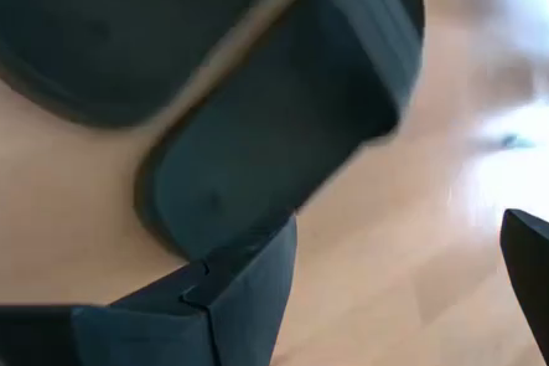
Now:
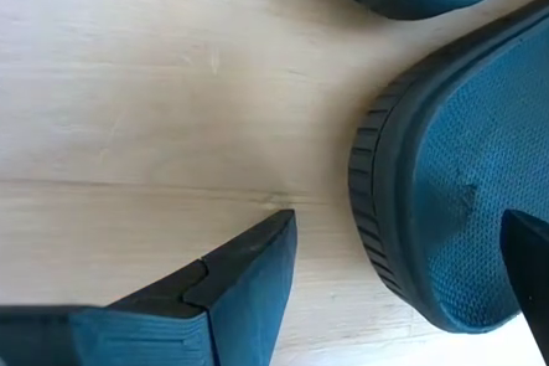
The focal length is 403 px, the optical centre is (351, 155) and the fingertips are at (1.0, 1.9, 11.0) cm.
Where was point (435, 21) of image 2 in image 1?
[153, 122]
